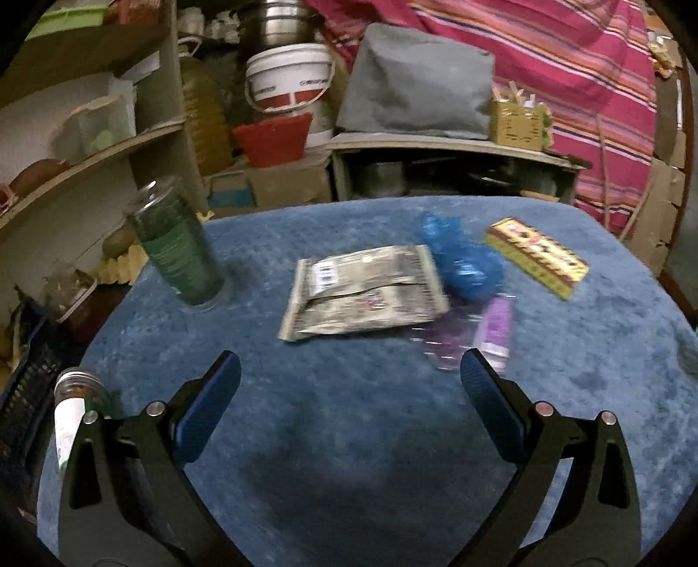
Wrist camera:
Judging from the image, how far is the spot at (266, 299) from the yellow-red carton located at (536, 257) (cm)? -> I'd say 26.5 centimeters.
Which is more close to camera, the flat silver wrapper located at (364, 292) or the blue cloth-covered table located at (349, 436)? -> The blue cloth-covered table, it seems.
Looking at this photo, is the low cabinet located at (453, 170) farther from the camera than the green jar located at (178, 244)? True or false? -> true
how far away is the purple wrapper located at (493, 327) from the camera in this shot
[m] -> Maybe 0.176 meters.
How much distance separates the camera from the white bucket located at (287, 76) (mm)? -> Roughly 647 millimeters from the viewpoint.
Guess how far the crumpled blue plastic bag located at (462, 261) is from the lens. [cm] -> 18.0 centimeters or so.
